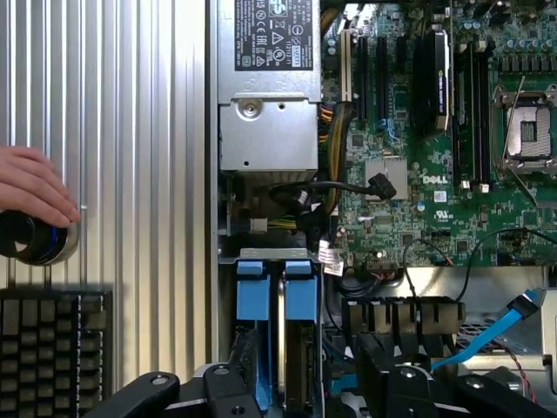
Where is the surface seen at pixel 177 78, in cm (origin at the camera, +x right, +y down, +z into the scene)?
(-11.6, -15.4, 39.1)

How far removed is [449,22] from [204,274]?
1.133ft

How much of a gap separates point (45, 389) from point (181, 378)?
135 mm

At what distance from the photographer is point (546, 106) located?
363 mm

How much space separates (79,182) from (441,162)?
40.4 cm

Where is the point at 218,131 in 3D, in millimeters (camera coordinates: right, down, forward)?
(-38, -52, 221)

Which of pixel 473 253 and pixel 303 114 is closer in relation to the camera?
pixel 303 114

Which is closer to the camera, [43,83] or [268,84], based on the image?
[268,84]

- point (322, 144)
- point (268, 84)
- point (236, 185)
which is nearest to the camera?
point (268, 84)

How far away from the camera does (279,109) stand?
8.65 inches

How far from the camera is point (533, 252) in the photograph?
36.2 centimetres

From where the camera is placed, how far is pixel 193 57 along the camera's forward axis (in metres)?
0.391

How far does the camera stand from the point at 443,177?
365mm

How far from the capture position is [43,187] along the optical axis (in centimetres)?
34.1

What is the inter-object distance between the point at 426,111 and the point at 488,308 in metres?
0.228

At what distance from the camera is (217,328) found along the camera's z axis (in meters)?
0.213

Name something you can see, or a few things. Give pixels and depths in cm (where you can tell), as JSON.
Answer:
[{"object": "disk", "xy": [280, 335], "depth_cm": 23.4}, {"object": "keyboard", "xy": [53, 348], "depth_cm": 35.0}, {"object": "blue cable", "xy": [487, 335]}]

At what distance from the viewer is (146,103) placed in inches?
15.38
